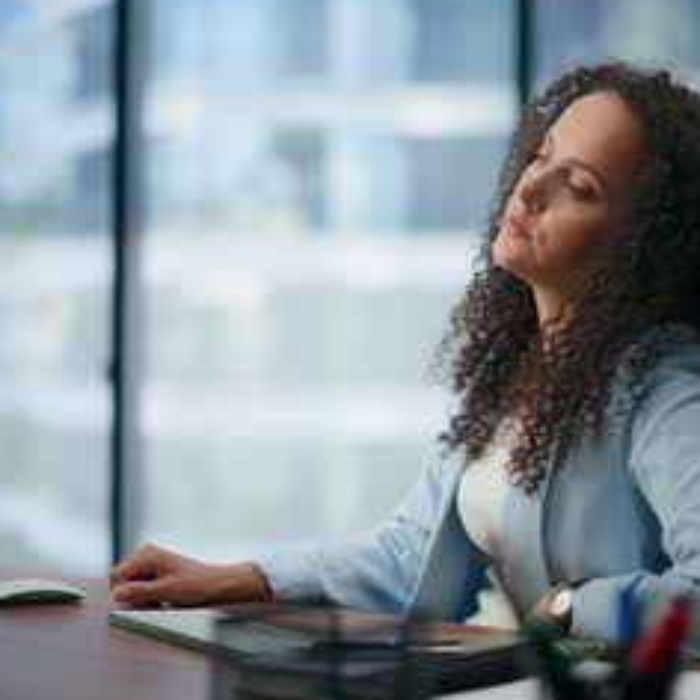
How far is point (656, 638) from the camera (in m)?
0.673
